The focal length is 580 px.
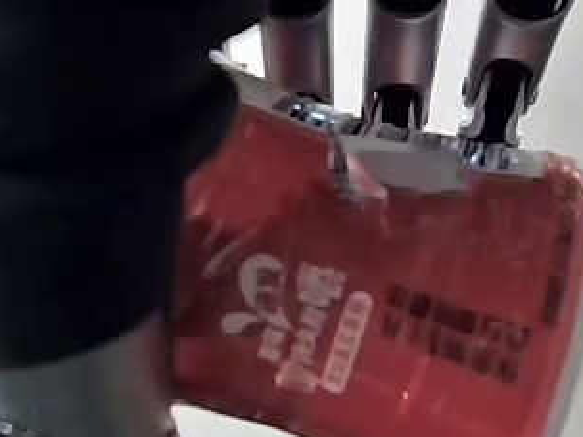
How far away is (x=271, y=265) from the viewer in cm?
9.4

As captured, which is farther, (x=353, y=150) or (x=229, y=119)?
(x=353, y=150)

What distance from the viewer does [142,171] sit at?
6.0 centimetres

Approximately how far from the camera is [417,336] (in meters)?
0.093

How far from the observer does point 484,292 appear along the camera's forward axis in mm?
93

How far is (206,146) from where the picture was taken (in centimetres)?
6.4

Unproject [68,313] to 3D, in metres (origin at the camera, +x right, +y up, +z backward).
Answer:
(-0.026, -0.011, -0.067)

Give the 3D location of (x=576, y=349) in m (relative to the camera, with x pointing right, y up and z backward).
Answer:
(0.044, -0.020, -0.091)

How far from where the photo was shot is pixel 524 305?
92 millimetres

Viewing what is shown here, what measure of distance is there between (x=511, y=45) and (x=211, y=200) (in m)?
0.076

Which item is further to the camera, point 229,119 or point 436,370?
point 436,370

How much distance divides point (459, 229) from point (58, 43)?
2.67 inches

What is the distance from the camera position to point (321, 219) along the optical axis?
0.313ft

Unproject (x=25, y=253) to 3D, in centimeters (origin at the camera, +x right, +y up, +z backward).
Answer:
(-2.8, -0.4, -6.1)

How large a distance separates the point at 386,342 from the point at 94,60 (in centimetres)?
6.3

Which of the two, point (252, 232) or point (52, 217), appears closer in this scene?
point (52, 217)

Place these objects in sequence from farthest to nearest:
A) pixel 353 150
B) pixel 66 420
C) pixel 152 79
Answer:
pixel 353 150, pixel 66 420, pixel 152 79

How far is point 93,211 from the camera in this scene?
6.0 cm

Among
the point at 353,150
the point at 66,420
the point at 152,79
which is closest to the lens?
the point at 152,79

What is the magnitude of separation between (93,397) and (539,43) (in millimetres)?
110

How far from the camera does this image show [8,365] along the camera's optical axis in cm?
7.0

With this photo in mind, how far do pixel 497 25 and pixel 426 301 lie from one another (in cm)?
6.6
